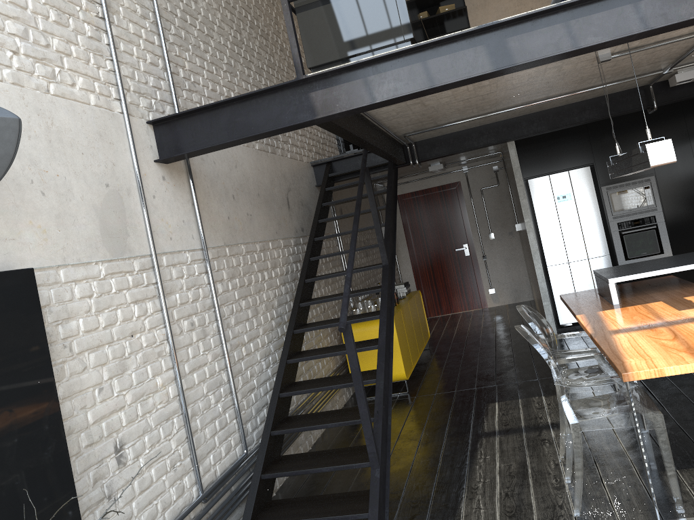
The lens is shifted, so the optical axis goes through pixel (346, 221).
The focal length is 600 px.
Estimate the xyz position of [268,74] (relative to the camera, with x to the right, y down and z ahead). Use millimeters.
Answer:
(-769, -1432, 5840)

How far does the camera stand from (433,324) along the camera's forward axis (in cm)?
967

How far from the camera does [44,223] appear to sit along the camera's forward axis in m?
2.52

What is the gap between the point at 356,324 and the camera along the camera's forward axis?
5973 mm

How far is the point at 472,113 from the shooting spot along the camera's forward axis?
17.7ft

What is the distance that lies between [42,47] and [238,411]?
2.33m

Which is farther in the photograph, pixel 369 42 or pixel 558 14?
pixel 369 42

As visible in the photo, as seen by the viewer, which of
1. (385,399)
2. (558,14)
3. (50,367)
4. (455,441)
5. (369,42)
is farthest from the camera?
(455,441)

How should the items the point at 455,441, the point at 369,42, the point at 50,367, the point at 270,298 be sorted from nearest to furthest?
the point at 50,367, the point at 369,42, the point at 455,441, the point at 270,298

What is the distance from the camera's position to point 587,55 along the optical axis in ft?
13.3

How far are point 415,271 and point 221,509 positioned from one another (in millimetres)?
7482

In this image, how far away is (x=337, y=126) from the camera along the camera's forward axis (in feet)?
11.9

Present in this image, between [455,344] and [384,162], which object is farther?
[455,344]

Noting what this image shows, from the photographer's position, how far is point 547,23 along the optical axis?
3.00m

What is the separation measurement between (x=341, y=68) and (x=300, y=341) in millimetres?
2181

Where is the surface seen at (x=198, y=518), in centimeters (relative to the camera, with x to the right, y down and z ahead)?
(-76, 153, 308)

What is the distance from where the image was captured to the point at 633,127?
22.7ft

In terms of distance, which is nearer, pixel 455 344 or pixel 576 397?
pixel 576 397

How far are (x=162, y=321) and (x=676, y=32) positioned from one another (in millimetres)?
3688

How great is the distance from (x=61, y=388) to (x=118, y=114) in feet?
4.86

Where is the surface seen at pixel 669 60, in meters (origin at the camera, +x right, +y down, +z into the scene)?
(2.61, -1.30, 4.85)

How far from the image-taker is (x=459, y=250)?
10375mm

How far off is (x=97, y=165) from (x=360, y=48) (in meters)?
1.50
